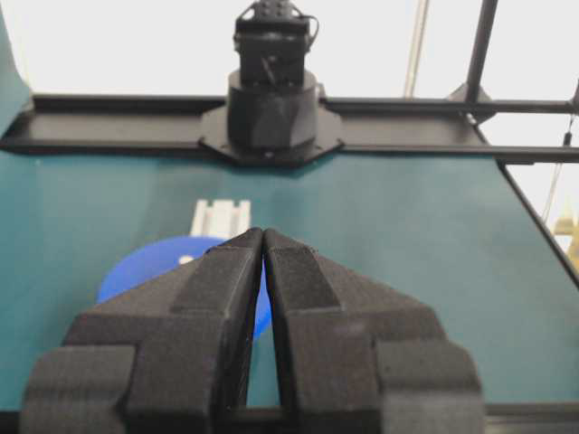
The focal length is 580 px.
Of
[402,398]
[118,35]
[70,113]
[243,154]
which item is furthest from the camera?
[118,35]

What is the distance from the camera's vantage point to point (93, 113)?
0.955m

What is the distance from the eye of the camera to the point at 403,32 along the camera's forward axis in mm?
1314

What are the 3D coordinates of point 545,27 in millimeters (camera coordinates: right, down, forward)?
(643, -447, 1378)

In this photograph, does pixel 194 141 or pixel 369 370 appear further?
pixel 194 141

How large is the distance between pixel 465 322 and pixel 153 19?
98.8 cm

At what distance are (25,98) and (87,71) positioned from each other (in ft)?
1.235

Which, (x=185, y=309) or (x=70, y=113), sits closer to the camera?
(x=185, y=309)

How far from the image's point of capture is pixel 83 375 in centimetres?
8.5

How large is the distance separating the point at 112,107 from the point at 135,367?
0.952m

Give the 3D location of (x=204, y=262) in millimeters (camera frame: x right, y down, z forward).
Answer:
(-16, 11, 127)

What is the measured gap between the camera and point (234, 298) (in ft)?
0.373

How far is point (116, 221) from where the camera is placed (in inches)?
26.52

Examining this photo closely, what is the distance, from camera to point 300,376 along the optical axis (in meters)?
0.088

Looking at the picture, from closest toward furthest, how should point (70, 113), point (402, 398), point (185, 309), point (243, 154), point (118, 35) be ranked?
point (402, 398) < point (185, 309) < point (243, 154) < point (70, 113) < point (118, 35)

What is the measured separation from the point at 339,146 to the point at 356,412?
2.559ft

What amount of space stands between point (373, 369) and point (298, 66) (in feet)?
2.322

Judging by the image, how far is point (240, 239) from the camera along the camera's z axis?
0.487ft

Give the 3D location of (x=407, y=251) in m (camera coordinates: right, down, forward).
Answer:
(0.143, 0.043, 0.637)

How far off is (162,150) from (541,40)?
3.416ft

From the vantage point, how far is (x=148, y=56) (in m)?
1.295

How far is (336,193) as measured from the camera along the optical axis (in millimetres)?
744
